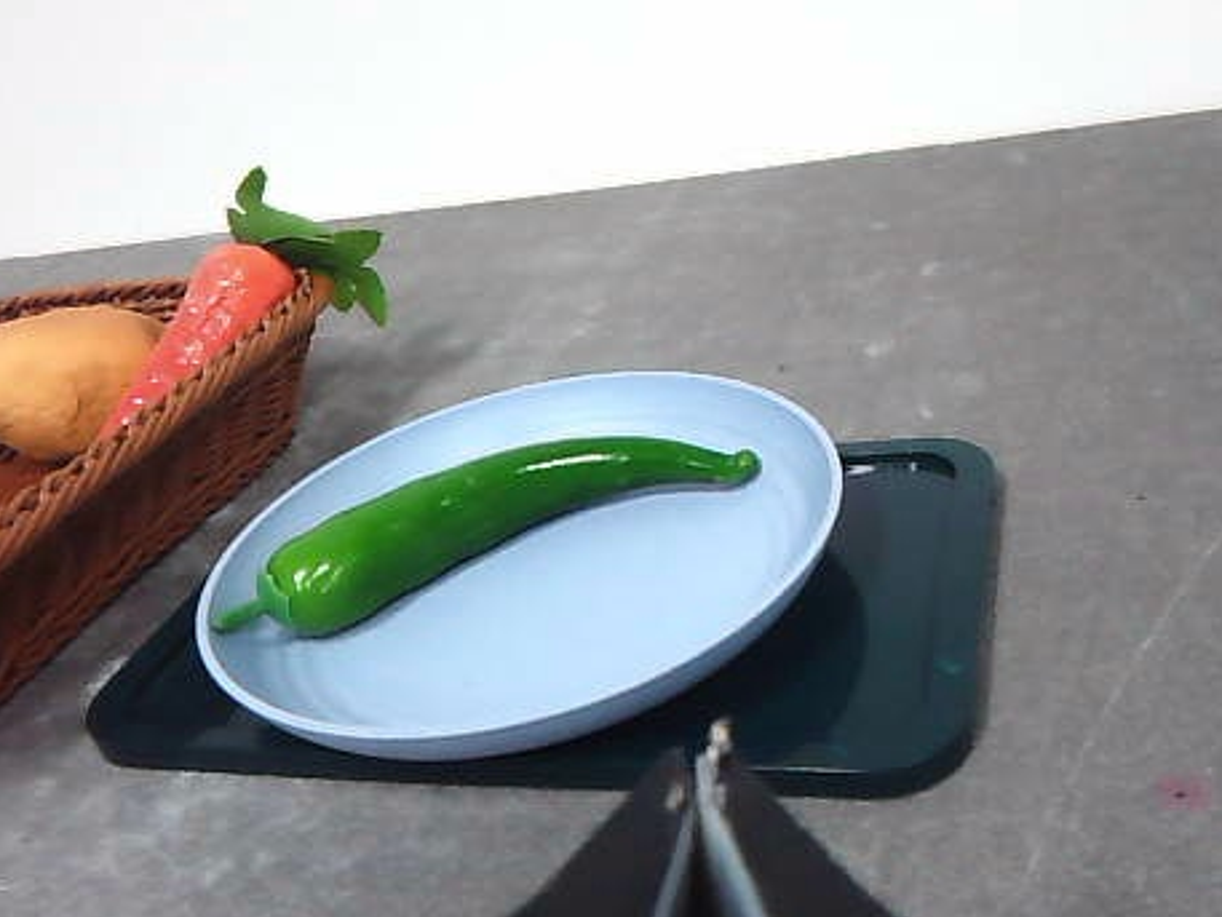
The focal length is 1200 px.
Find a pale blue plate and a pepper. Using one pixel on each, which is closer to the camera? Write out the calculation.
Pale blue plate: at (621, 688), depth ≈ 29.6 cm
Pepper: at (479, 522), depth ≈ 39.3 cm
Depths: 29.6 < 39.3
Closer: pale blue plate
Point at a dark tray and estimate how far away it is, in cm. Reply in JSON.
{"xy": [889, 632], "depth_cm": 33.7}
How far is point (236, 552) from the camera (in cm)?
38.6
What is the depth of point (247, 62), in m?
0.750
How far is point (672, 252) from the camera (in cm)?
64.3
